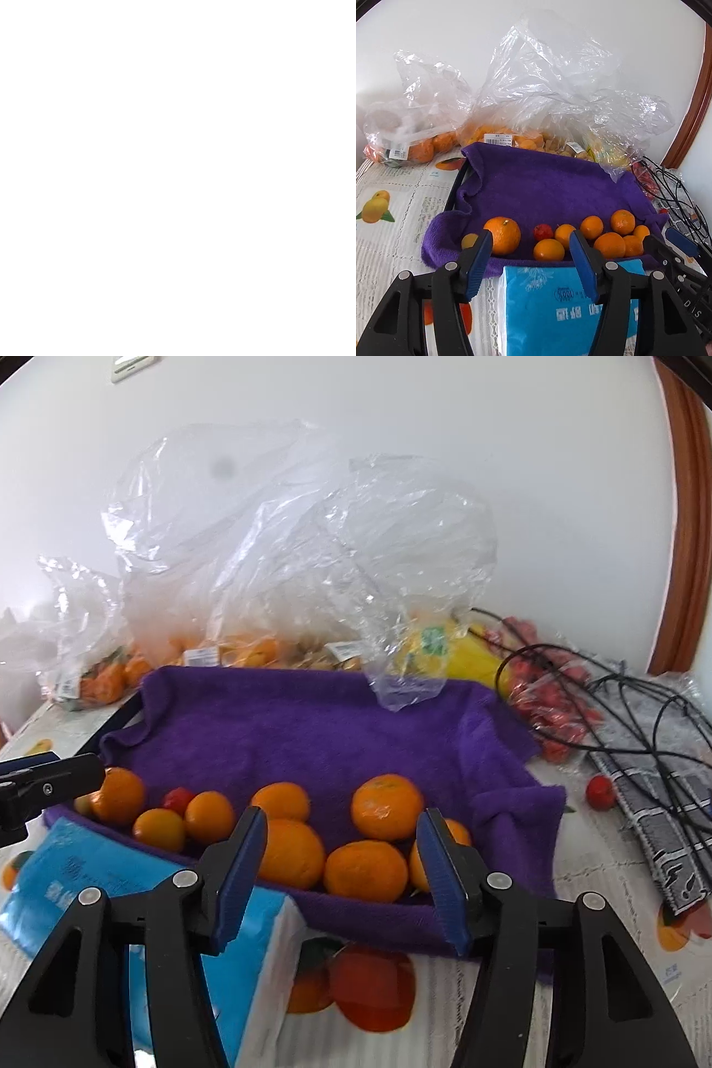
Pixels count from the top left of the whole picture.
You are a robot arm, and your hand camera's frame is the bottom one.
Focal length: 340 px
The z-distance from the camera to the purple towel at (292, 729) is 288 millimeters.
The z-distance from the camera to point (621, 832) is 184 millimeters.
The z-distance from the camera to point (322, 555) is 237 millimeters.
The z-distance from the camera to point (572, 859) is 173 millimeters.
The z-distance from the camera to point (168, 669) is 322 millimeters.
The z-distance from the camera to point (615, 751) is 208 millimeters.
